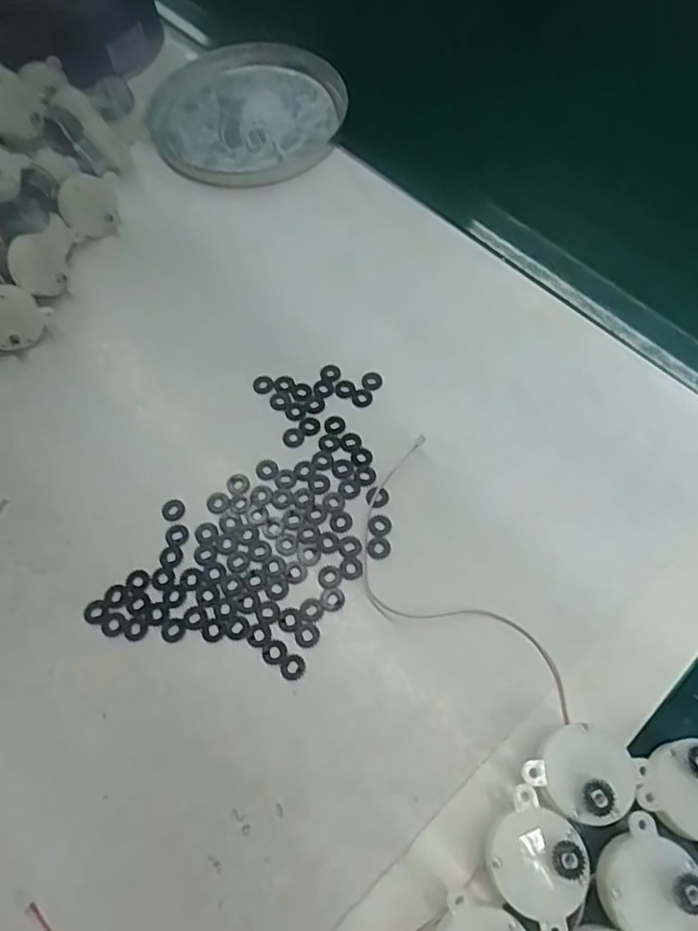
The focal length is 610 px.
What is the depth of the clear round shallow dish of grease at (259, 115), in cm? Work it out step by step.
Endpoints: (145, 115), (346, 115)
Real span ≈ 13.5 cm
Span in pixels = 346 - 145 = 201 px
Distance = focal length · real span / span in pixels = 610 · 13.5 / 201 = 41.0 cm
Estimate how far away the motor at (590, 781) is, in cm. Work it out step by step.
Endpoints: (542, 743), (631, 808)
Real span ≈ 4.0 cm
Span in pixels = √((631 - 542)² + (808 - 743)²) = 110 px
Distance = focal length · real span / span in pixels = 610 · 4.0 / 110 = 22.2 cm
